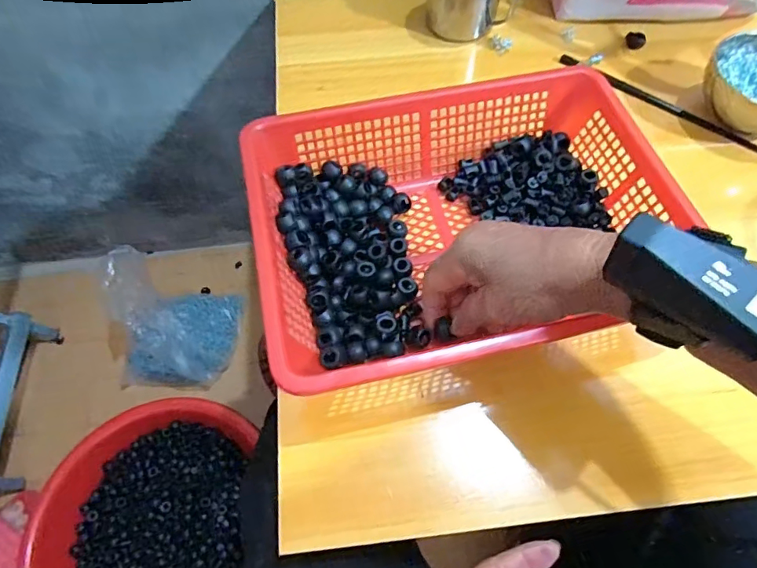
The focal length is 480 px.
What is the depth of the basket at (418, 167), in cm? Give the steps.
Edge pixels: (259, 295), (705, 222)
Physical span ~ 34.8 cm
Span in the image = sqrt((705 - 259)**2 + (295 - 222)**2) = 452 px
Distance from the camera = focal length * physical span / span in the image = 480 * 34.8 / 452 = 37.0 cm
